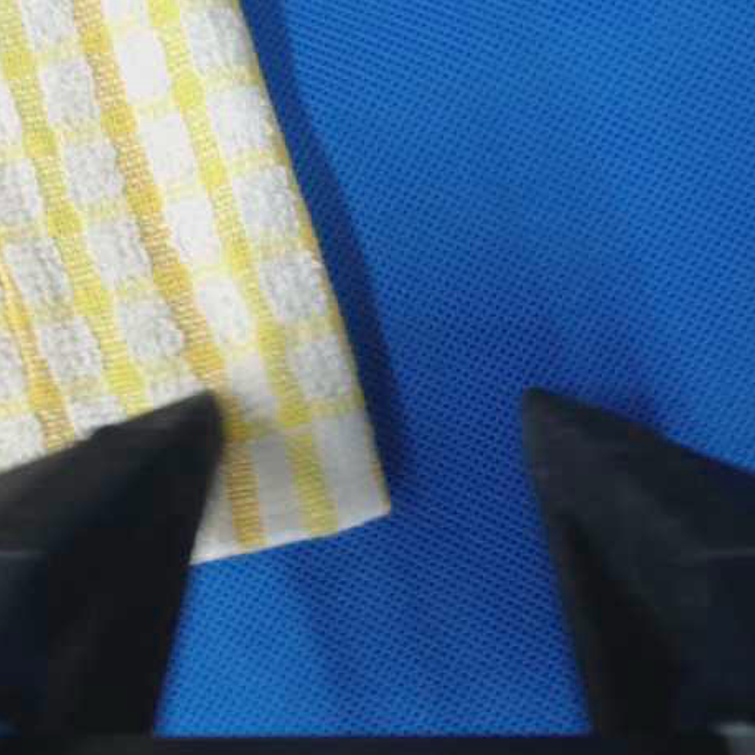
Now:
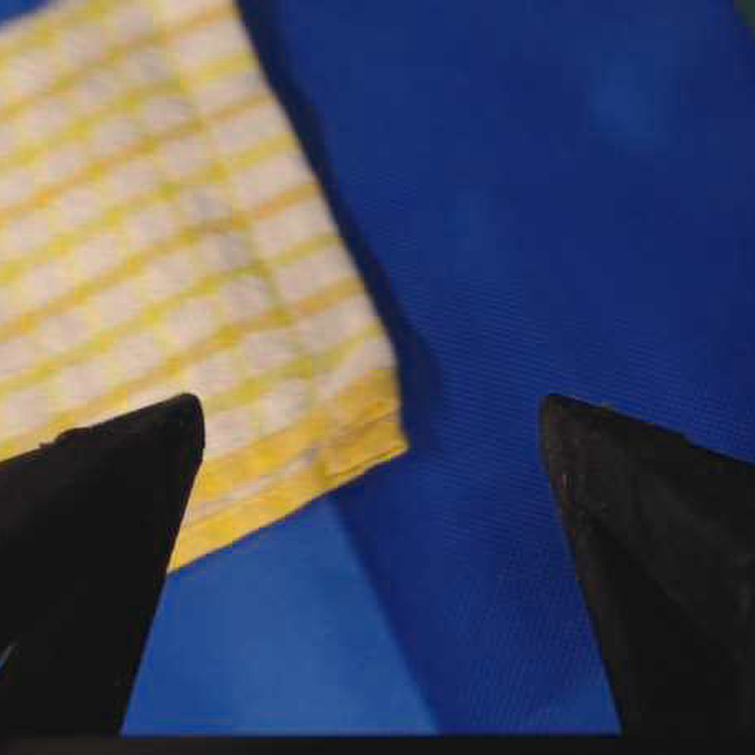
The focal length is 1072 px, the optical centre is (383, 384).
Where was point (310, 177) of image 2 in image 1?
out of view
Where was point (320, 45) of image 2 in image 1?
out of view
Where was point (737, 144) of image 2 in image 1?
out of view
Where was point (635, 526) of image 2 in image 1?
on the gripper
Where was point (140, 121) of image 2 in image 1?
out of view
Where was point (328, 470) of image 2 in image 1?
out of view
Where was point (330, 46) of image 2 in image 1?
out of view
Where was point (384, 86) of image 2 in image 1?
out of view
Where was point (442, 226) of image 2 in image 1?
out of view
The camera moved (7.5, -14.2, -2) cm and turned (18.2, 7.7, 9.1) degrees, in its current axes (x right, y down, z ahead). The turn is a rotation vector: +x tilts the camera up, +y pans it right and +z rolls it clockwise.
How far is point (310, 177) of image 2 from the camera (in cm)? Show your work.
Same point in image 1: out of view, so can't triangulate
Depth ≈ 26.1 cm
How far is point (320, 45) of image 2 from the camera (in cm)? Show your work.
Same point in image 1: out of view, so can't triangulate
Depth ≈ 27.9 cm
